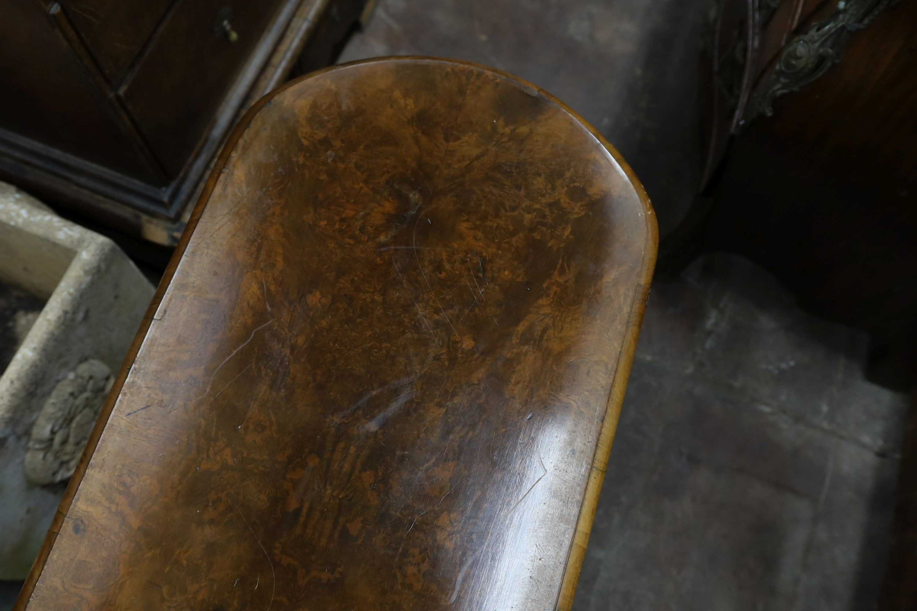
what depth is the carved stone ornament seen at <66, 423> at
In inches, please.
approx. 40.4 inches
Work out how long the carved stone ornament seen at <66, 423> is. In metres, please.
approx. 0.170 metres
